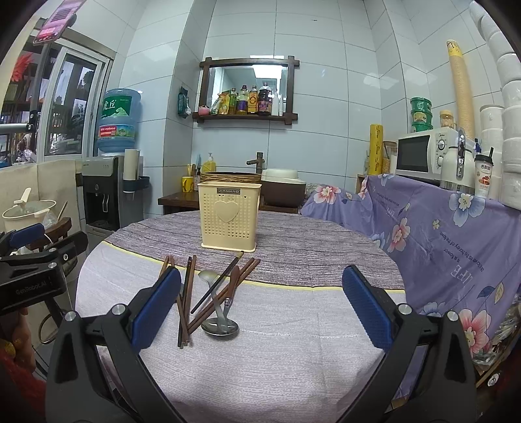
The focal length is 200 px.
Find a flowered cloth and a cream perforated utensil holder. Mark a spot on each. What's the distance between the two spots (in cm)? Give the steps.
Flowered cloth: pixel (411, 221), depth ≈ 65.2 cm
Cream perforated utensil holder: pixel (228, 206), depth ≈ 43.7 cm
Offset in the image plane ≈ 69.0 cm
Depth offset = 65.2 − 43.7 = 21.5 cm
Total distance = √(offset in the image plane² + depth offset²) = √(69.0² + 21.5²) = 72.3 cm
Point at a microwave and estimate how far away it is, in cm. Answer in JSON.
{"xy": [422, 150], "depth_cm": 71.1}
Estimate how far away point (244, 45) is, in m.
1.211
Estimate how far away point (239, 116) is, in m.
1.292
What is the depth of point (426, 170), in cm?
68.9
